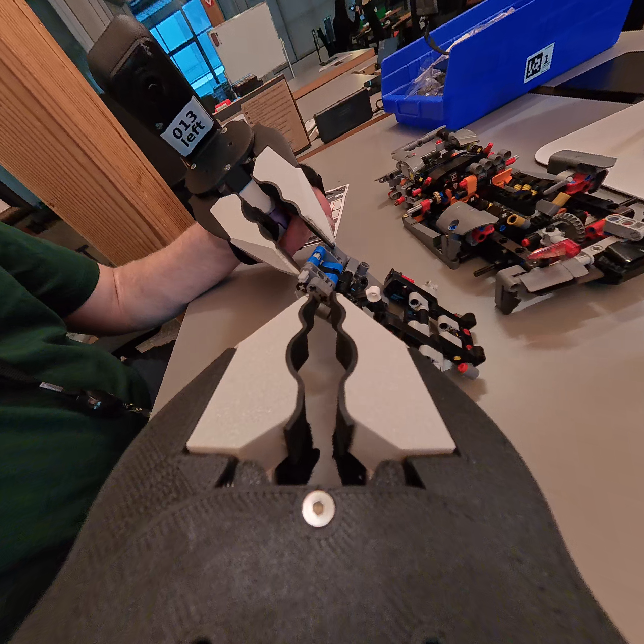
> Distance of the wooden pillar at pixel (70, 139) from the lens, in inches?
Somewhere near 19.5 inches.
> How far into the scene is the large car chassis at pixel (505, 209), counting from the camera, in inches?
It's about 8.2 inches away.
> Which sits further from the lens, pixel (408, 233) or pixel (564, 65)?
Pixel (564, 65) is deeper.
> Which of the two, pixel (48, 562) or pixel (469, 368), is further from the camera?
Pixel (48, 562), I'd say.
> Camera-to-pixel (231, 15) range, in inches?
Roughly 183.5 inches from the viewpoint.
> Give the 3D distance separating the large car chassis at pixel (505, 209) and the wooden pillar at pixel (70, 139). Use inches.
Around 28.1 inches, point to point.
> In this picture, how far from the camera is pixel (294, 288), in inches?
It's roughly 12.4 inches from the lens.
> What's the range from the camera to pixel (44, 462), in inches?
The depth is 8.5 inches.
